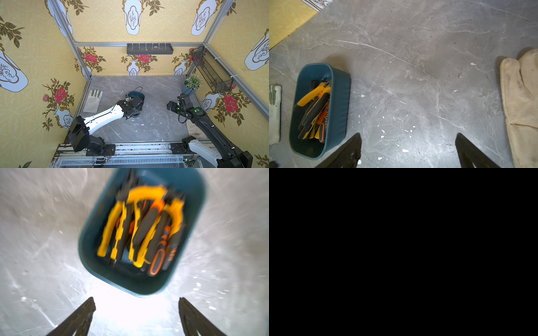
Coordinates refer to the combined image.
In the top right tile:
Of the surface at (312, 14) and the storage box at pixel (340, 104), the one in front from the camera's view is the storage box at pixel (340, 104).
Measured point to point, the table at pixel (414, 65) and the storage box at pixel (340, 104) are 9.4 inches apart.
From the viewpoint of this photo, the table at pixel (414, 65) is 10.1 inches away.
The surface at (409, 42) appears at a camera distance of 10.5 inches.
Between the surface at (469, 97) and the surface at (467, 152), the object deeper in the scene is the surface at (469, 97).
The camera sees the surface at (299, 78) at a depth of 12.0 inches.
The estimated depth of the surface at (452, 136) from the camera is 8.4 inches.
